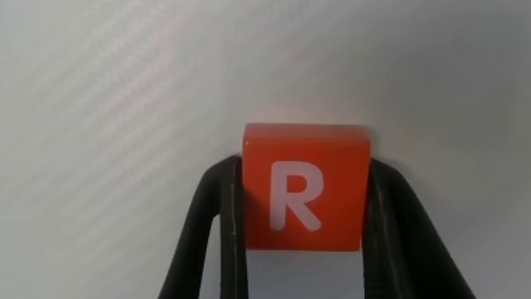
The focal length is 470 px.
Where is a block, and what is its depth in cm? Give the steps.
Location: (303, 158)
Endpoints: (245, 186), (365, 189)
Size in pixels = sqrt((365 - 245)**2 + (189 - 186)**2) = 120 px
Real size ~ 2.8 cm
Distance from the camera = focal length * real size / size in pixels = 470 * 2.8 / 120 = 11.0 cm
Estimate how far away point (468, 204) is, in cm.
12.1
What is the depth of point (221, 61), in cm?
11.0
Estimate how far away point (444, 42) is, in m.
0.11
